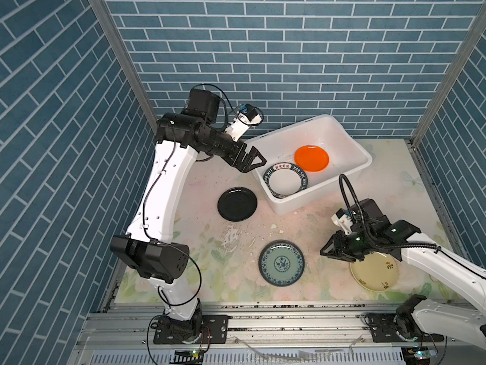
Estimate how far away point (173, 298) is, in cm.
56.4
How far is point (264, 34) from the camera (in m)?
0.895
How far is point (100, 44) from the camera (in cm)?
83.6
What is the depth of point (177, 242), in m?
0.925
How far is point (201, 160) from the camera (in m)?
0.619
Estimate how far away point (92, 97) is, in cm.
79.1
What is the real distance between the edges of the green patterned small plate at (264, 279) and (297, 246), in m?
0.150
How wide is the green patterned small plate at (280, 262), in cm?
14.8
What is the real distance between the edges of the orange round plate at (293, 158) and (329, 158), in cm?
15.4
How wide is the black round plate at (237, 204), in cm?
15.2
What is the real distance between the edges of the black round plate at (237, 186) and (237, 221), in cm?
12.9
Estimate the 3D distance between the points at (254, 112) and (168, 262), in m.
0.366
